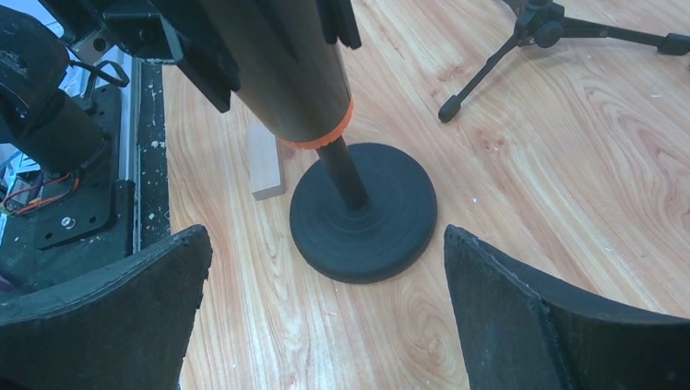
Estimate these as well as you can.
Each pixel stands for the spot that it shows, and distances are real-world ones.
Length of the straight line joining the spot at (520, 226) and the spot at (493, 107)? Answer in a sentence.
From the spot at (520, 226) to the spot at (493, 107) it is 11.5 cm.

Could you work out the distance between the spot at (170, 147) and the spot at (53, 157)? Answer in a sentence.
The direct distance between the spot at (170, 147) and the spot at (53, 157) works out to 9.7 cm.

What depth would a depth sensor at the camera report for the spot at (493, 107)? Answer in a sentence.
As far as I can tell, the spot at (493, 107) is 34.0 cm from the camera.

